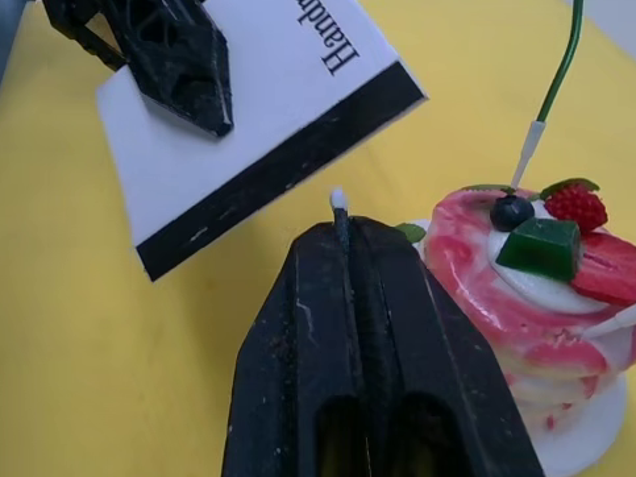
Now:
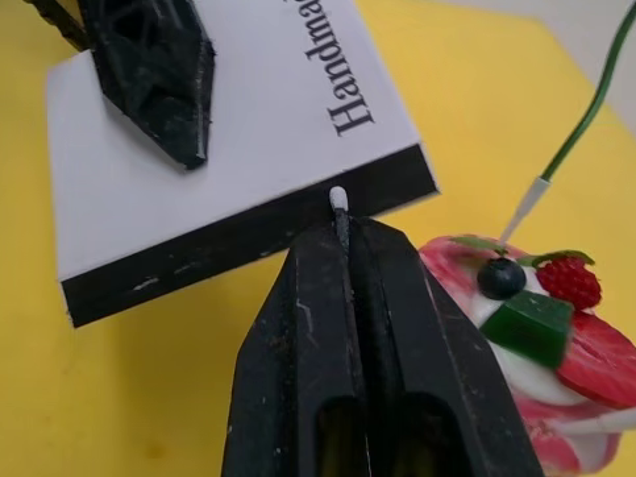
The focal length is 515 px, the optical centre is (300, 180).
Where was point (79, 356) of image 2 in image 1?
[158, 339]
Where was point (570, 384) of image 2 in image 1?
[585, 291]
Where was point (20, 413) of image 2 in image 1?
[117, 388]
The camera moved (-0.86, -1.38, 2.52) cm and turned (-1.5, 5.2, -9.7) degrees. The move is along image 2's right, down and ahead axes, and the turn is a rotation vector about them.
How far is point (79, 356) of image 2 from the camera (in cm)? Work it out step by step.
In image 1: (158, 339)
Lens distortion: small
Without the rotation = (158, 339) rotated by (1.5, -5.2, 9.7) degrees = (83, 298)
Parallax in y = 298 - 356 = -58 px
Pixels from centre = 298 - 180 = 118 px
Depth = (focal length × move down - pixels from centre × move ahead) / parallax = (515 × (-1.38) - 118 × 2.52) / (-58) = (-710.7 - 297.36) / (-58) = -1008.06 / (-58) = 17.4 cm
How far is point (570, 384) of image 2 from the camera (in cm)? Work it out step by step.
In image 1: (585, 291)
Lens distortion: small
Without the rotation = (585, 291) rotated by (1.5, -5.2, 9.7) degrees = (505, 313)
Parallax in y = 313 - 384 = -71 px
Pixels from centre = 313 - 180 = 133 px
Depth = (focal length × move down - pixels from centre × move ahead) / parallax = (515 × (-1.38) - 133 × 2.52) / (-71) = (-710.7 - 335.16) / (-71) = -1045.86 / (-71) = 14.7 cm
